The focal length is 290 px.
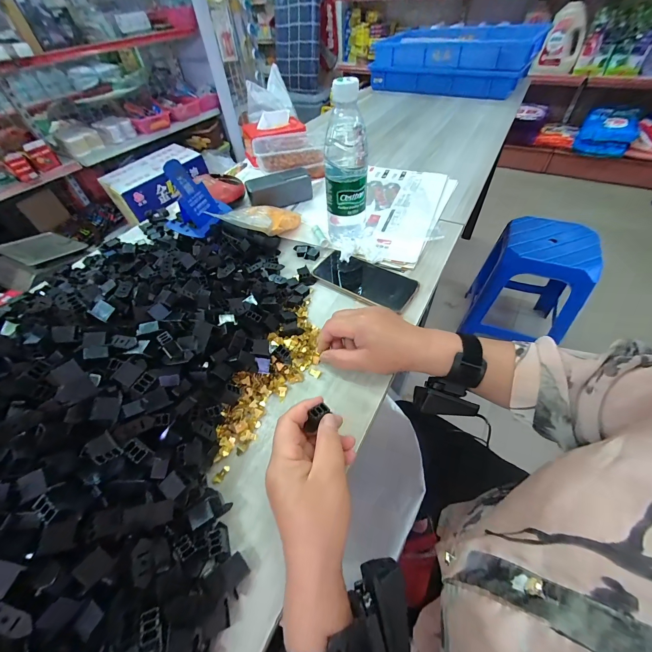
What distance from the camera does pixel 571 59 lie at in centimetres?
163.2

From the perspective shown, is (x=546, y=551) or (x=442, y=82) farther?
(x=442, y=82)

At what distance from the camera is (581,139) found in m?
1.837

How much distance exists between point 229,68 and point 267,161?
1.701m

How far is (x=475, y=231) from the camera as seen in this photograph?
1.913m

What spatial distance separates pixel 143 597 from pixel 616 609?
29.6cm

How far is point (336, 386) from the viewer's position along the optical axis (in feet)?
1.160

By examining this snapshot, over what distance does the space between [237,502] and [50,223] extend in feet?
6.518

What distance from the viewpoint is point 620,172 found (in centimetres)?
180.2

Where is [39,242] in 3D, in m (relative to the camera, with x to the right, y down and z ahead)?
(-1.305, -0.382, 1.341)

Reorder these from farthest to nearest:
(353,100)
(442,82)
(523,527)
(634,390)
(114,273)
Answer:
1. (442,82)
2. (114,273)
3. (353,100)
4. (634,390)
5. (523,527)

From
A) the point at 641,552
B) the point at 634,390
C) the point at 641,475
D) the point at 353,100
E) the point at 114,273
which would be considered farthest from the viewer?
the point at 114,273

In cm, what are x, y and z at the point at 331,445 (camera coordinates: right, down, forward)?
(0.4, 10.1, 24.9)

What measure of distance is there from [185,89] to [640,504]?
265.2 centimetres

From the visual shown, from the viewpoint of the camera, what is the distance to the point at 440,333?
33.9 cm

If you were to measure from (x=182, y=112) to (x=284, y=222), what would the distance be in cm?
168.0

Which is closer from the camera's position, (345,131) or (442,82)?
(345,131)

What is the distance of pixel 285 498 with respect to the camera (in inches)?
8.68

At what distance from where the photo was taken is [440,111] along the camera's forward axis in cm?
103.6

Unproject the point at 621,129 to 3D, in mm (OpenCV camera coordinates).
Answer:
(1699, -1129, 1692)

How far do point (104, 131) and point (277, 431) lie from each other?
1857 millimetres

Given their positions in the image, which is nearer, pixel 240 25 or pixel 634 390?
pixel 634 390

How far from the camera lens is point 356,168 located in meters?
0.441
